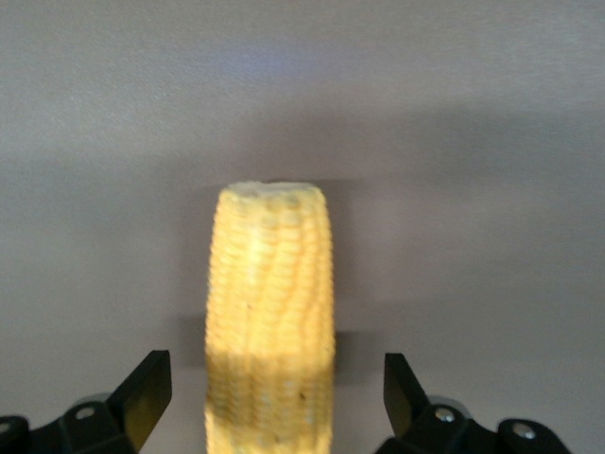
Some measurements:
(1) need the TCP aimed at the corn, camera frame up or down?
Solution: Up
